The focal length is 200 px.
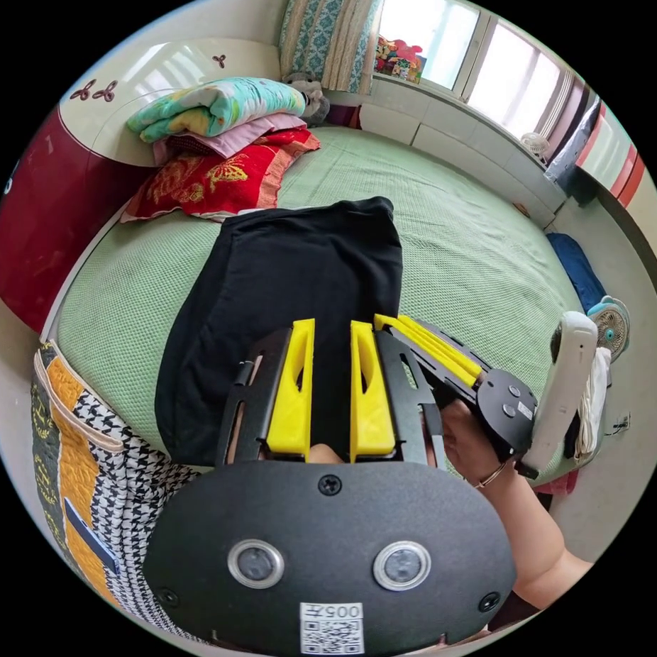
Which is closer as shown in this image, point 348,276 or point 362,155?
point 348,276

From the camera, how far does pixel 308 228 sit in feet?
1.032

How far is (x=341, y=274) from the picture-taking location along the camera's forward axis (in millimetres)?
286

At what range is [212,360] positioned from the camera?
20.5cm

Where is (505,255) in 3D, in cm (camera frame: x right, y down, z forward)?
(61.4, -26.0, 50.0)

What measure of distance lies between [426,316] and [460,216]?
53.4cm

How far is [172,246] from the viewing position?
1.103ft

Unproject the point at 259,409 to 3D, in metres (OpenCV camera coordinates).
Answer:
(-0.028, 0.032, 0.072)

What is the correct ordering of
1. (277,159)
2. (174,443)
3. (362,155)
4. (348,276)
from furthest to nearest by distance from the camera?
1. (362,155)
2. (277,159)
3. (348,276)
4. (174,443)

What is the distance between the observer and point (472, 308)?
14.22 inches

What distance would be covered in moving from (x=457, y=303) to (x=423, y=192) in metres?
0.504

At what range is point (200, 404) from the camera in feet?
0.614

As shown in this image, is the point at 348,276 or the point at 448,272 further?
the point at 448,272

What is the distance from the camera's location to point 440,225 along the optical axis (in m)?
0.480

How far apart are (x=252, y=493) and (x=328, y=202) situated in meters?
0.562

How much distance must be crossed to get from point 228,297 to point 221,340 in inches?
2.31

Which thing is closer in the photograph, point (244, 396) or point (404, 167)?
point (244, 396)

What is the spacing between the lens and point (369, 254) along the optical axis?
11.92 inches

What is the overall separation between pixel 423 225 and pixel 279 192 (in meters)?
0.396

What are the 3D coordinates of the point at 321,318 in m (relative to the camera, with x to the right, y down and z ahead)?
(-0.010, -0.014, 0.257)

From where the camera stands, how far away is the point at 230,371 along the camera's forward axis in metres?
0.211

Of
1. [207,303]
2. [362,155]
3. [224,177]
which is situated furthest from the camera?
[362,155]

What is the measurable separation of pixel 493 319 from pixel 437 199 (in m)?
0.503
